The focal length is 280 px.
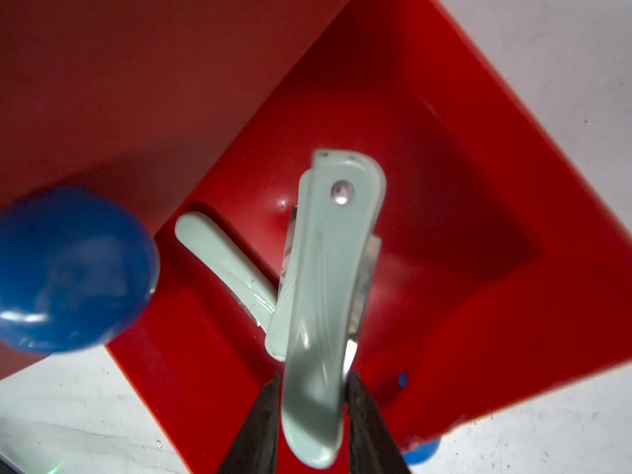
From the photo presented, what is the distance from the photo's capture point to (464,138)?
12.8 cm

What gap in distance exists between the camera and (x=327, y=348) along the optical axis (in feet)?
0.300

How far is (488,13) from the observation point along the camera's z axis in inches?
4.80

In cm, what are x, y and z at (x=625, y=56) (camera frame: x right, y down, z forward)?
(12.1, -6.5, 11.1)

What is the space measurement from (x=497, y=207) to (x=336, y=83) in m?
0.094

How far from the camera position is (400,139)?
0.450ft

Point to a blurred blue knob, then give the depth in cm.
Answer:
[60, 267], 4.9 cm

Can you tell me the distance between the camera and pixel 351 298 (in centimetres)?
9.1

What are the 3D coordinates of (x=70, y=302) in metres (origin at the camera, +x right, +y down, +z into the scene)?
(-0.043, 0.011, 0.050)

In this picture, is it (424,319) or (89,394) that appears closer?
(424,319)

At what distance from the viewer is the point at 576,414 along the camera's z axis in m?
0.133

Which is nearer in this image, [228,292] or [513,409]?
[513,409]

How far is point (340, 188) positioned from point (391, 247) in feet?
0.220

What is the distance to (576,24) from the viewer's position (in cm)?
11.4

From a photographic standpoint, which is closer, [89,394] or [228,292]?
[228,292]

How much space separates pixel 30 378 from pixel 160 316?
23.7 centimetres

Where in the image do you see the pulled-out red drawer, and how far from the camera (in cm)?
(488, 228), 13.2 cm

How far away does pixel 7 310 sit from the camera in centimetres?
4.7

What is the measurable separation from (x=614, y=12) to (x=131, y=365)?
24.9 centimetres
